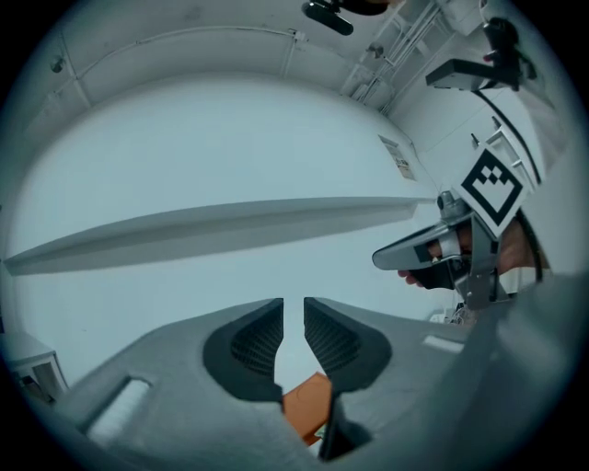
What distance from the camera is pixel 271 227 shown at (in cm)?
69.5

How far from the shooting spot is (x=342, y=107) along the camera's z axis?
1.109 metres

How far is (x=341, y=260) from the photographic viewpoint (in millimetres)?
765

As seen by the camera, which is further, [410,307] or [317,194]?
[410,307]

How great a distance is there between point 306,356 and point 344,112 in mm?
1905

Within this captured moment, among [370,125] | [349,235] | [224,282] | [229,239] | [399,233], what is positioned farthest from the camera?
[370,125]

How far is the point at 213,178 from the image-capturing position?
49.4 cm

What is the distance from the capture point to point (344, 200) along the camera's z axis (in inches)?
28.66

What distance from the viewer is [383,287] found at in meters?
0.804

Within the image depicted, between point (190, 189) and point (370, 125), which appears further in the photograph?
point (370, 125)

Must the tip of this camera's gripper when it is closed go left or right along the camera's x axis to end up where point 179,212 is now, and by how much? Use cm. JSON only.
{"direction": "left", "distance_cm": 44.7}

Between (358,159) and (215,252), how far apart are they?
1022 millimetres

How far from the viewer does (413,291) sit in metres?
0.898

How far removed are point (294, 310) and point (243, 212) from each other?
519 millimetres

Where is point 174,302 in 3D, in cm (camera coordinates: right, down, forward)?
(-52.5, 30.2, 45.5)

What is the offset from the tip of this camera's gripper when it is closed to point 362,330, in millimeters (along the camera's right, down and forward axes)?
(23, -9, -58)

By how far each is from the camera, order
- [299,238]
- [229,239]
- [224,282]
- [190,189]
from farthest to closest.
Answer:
[299,238], [229,239], [224,282], [190,189]

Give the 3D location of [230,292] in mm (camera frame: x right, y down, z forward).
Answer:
(-282, 260, 552)

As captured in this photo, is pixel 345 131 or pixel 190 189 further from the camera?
pixel 345 131

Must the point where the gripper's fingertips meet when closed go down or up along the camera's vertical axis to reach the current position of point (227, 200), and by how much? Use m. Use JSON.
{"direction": "up", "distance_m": 0.179}

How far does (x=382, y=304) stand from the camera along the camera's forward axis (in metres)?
0.765

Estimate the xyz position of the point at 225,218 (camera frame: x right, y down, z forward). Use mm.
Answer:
(-329, -70, 621)

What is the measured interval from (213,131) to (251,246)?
635 mm

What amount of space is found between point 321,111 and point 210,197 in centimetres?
112.0

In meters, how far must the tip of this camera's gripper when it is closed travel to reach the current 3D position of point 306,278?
0.591

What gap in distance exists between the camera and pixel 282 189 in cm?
57.4

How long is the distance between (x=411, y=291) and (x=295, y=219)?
3.648 feet
